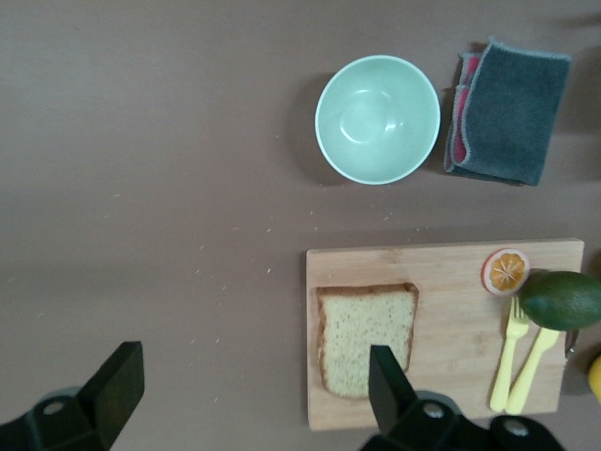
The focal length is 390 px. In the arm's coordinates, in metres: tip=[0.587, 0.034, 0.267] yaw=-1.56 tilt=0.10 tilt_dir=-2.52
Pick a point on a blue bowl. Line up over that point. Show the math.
Blue bowl: pixel (378, 107)
Going straight down, the gripper lands at: (258, 218)
Offset right in the image: about 0.126 m
Offset up in the image: about 0.119 m
Image right, in the arm's axes = (cos(yaw), sin(yaw)) = (cos(-1.56), sin(-1.56)) = (0.011, -1.000)
Image up, in the arm's axes = (-sin(yaw), cos(yaw)) = (1.000, 0.011)
Move = offset right * image right + offset up * image up = 0.126 * (0.011, -1.000) + 0.119 * (1.000, 0.011) = (0.120, -0.125) m
New position = tip + move = (0.587, 0.034) + (0.120, -0.125) = (0.707, -0.091) m
Distance to move = sqrt(0.120^2 + (-0.125)^2) = 0.173 m
Lined up before moving (within 0.02 m)? 0.173 >= 0.02, so no
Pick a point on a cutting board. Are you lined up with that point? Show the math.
Cutting board: pixel (460, 319)
Going straight down, the gripper lands at: (258, 218)
Offset right in the image: about 0.239 m
Offset up in the image: about -0.129 m
Image right, in the arm's axes = (cos(yaw), sin(yaw)) = (cos(-1.56), sin(-1.56)) = (0.011, -1.000)
Image up, in the arm's axes = (-sin(yaw), cos(yaw)) = (1.000, 0.011)
Move = offset right * image right + offset up * image up = 0.239 * (0.011, -1.000) + (-0.129) * (1.000, 0.011) = (-0.126, -0.240) m
New position = tip + move = (0.587, 0.034) + (-0.126, -0.240) = (0.461, -0.206) m
Distance to move = sqrt((-0.126)^2 + (-0.240)^2) = 0.271 m
Lined up (within 0.02 m)? 0.271 >= 0.02, so no
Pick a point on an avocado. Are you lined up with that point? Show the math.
Avocado: pixel (562, 301)
Going straight down, the gripper lands at: (258, 218)
Offset right in the image: about 0.314 m
Offset up in the image: about -0.081 m
Image right, in the arm's axes = (cos(yaw), sin(yaw)) = (cos(-1.56), sin(-1.56)) = (0.011, -1.000)
Image up, in the arm's axes = (-sin(yaw), cos(yaw)) = (1.000, 0.011)
Move = offset right * image right + offset up * image up = 0.314 * (0.011, -1.000) + (-0.081) * (1.000, 0.011) = (-0.078, -0.315) m
New position = tip + move = (0.587, 0.034) + (-0.078, -0.315) = (0.509, -0.281) m
Distance to move = sqrt((-0.078)^2 + (-0.315)^2) = 0.325 m
Lined up (within 0.02 m)? 0.325 >= 0.02, so no
